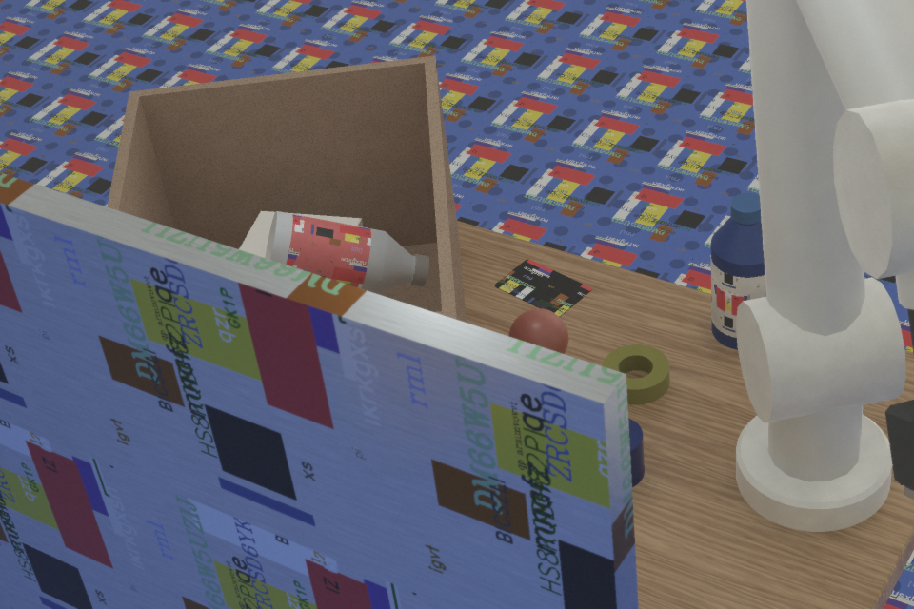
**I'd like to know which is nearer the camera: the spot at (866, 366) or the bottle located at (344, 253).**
spot at (866, 366)

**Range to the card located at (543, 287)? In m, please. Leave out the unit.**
1.65

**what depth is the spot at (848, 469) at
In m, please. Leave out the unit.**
1.36

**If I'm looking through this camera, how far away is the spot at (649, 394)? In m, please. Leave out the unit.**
1.50

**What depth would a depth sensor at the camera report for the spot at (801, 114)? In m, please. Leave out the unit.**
1.20

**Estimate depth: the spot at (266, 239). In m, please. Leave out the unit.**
1.60

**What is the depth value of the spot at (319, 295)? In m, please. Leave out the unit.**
0.75

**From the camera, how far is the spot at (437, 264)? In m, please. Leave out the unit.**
1.69

